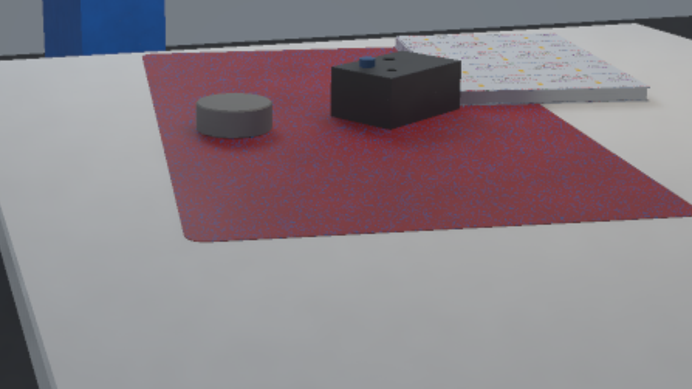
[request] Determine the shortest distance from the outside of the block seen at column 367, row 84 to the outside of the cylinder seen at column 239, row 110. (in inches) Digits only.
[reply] 2.2
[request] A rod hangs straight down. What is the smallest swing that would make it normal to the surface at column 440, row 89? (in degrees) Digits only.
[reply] 90
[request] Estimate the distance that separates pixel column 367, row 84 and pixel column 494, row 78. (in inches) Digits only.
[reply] 6.4
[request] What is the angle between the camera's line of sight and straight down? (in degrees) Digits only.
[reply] 72
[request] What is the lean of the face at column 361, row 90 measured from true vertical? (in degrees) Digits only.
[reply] 0
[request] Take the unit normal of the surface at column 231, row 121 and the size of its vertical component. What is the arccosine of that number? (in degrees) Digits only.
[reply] 90
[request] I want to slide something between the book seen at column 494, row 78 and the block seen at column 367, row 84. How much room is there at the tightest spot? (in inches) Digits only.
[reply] 0.2
